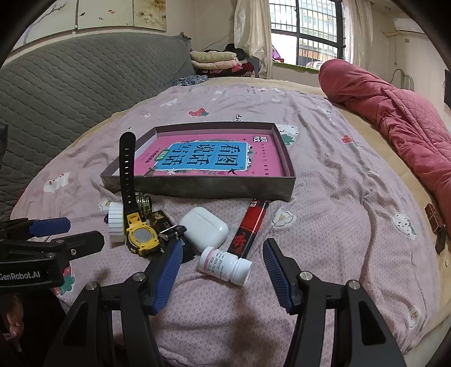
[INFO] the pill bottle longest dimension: 4.8 centimetres.
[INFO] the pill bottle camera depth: 14.6 centimetres.
